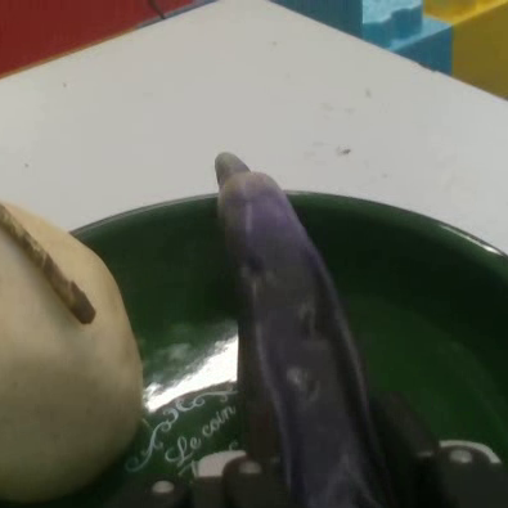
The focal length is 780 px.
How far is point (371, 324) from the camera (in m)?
0.276
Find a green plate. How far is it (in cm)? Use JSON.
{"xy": [459, 331], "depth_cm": 25.5}
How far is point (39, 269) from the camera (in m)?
0.202
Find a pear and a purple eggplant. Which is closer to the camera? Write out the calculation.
Pear: at (19, 360), depth ≈ 19.8 cm
Purple eggplant: at (302, 389), depth ≈ 17.7 cm
Depths: 17.7 < 19.8
Answer: purple eggplant
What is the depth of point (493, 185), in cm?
34.0
